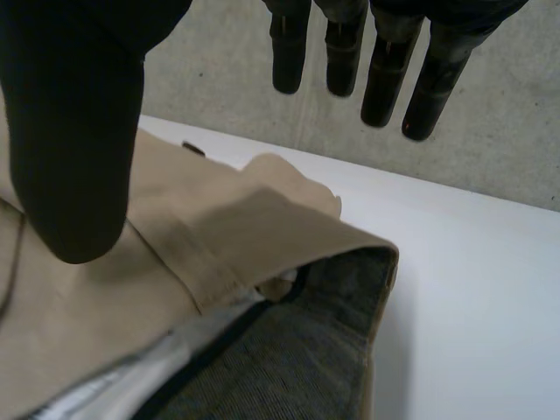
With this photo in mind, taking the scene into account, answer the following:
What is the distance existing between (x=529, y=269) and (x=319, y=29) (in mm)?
441

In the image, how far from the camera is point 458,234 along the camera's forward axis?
15.12 inches

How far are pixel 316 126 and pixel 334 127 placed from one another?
0.032 metres

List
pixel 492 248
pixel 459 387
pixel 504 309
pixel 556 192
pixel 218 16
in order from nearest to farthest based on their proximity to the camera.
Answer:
pixel 459 387
pixel 504 309
pixel 492 248
pixel 556 192
pixel 218 16

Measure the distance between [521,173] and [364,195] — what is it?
0.245 m

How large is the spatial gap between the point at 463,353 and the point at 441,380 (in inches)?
1.41

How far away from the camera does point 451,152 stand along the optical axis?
1.725 ft

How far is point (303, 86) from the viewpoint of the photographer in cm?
58.3

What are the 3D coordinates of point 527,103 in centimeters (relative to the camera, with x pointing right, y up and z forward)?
(34.6, 14.3, 47.1)

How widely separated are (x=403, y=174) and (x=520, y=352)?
34.8 cm

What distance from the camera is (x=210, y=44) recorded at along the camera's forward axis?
2.048 ft

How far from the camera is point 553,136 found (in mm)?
471

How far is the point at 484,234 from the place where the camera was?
15.49 inches

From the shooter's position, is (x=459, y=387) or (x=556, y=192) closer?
(x=459, y=387)

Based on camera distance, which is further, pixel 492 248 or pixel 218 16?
pixel 218 16

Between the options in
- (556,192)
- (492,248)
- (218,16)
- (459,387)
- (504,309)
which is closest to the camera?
(459,387)

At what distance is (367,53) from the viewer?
528 millimetres

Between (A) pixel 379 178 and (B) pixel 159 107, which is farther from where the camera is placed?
(B) pixel 159 107

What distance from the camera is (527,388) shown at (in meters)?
0.228

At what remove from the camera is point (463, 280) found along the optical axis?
0.316 meters

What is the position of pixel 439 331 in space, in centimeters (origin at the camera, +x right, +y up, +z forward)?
(12.3, -9.4, 25.9)

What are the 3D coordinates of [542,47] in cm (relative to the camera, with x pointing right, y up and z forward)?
(34.7, 20.9, 44.8)

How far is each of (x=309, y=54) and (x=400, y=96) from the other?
162 millimetres
